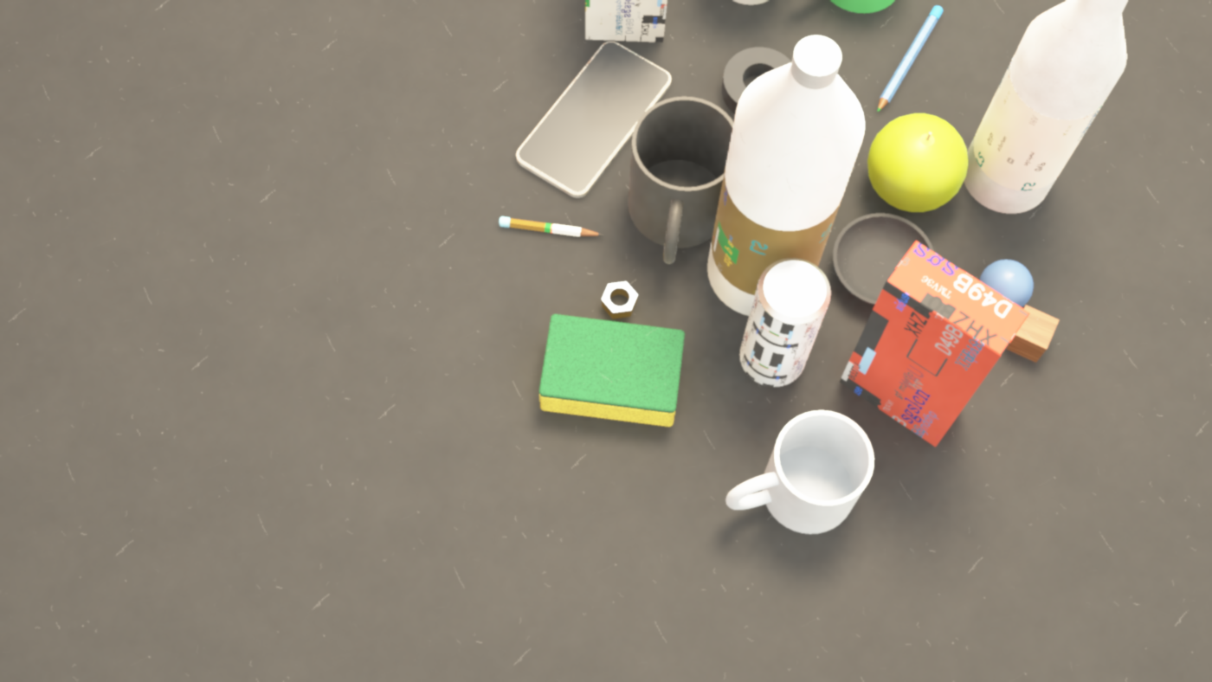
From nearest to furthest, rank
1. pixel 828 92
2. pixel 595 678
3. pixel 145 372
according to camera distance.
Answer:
1. pixel 828 92
2. pixel 595 678
3. pixel 145 372

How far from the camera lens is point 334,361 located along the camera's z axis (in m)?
1.16

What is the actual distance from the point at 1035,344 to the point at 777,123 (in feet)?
1.10

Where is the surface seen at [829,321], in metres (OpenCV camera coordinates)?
(0.183, -0.016, 1.176)

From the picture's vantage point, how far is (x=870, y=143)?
124.2cm

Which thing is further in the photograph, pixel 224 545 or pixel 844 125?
pixel 224 545

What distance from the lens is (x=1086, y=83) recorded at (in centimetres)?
104.0

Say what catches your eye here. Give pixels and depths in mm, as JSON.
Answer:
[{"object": "pencil", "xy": [910, 56], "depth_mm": 1267}, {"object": "bottle", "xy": [784, 170], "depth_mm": 960}]

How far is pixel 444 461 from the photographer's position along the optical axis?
112.3cm

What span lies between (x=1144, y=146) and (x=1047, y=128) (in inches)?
7.91

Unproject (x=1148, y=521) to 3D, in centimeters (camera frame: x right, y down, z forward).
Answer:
(42.1, 14.0, 111.4)

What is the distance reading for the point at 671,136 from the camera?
119.0cm

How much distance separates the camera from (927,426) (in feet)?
3.66

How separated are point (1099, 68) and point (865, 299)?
0.25 m

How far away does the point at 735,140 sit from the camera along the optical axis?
0.99 m

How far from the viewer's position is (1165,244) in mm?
1209

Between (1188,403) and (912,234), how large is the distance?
0.26 m

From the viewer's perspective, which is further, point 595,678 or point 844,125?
point 595,678
